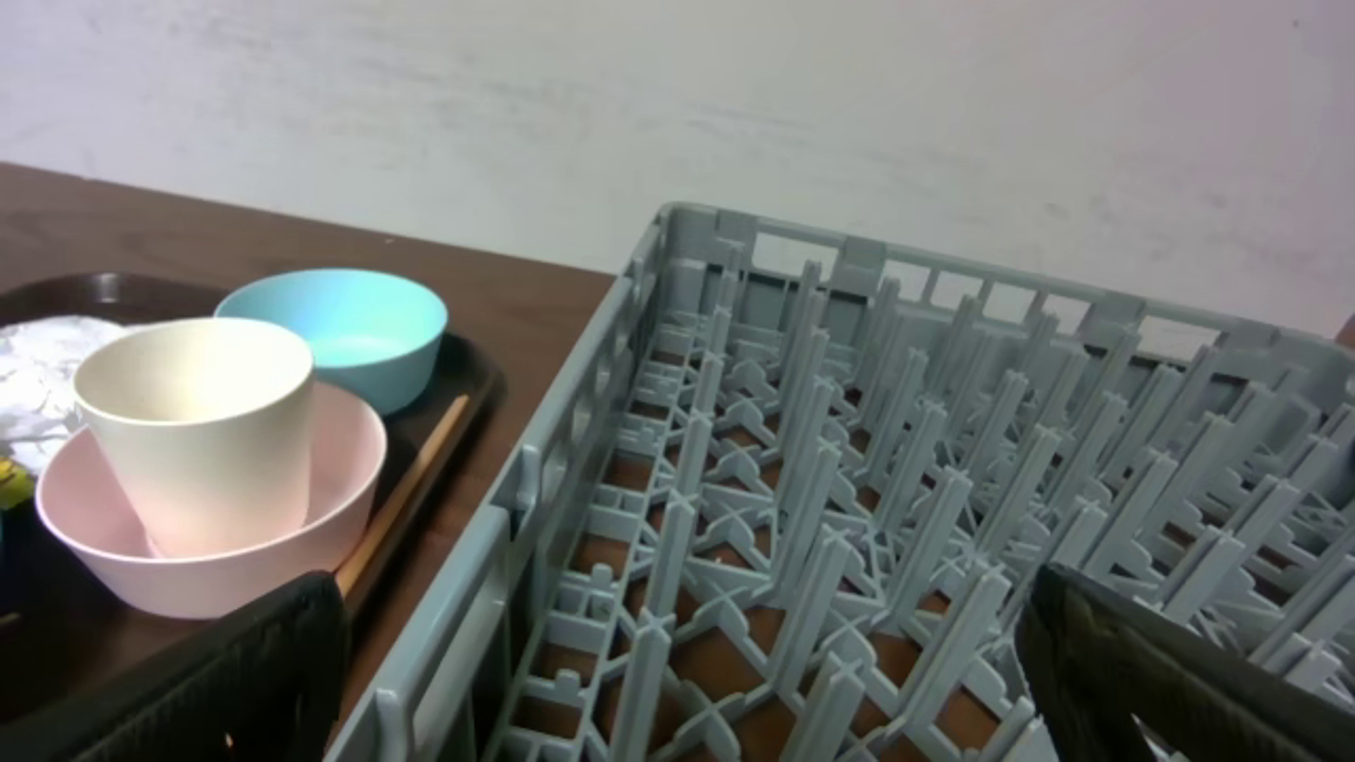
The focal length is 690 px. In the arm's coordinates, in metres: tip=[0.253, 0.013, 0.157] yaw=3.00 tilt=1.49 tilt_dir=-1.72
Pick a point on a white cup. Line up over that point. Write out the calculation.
White cup: pixel (195, 432)
Where the gripper would land: below the image
Error right in the image ≈ -0.151 m
Error up in the image ≈ 0.122 m
Image right, in the arm's axes = (cos(yaw), sin(yaw)) = (cos(3.00), sin(3.00)) = (-0.990, 0.141)
Image up, in the arm's axes = (-sin(yaw), cos(yaw)) = (-0.141, -0.990)
Move = error right × image right + error up × image up = -0.151 × (-0.990, 0.141) + 0.122 × (-0.141, -0.990) = (0.132, -0.142) m
New position = tip + move = (0.253, 0.013) + (0.132, -0.142) = (0.385, -0.129) m
Distance to move = √(0.132² + (-0.142)²) = 0.194 m
Lined up before moving (within 0.02 m)? 0.194 ≥ 0.02, so no
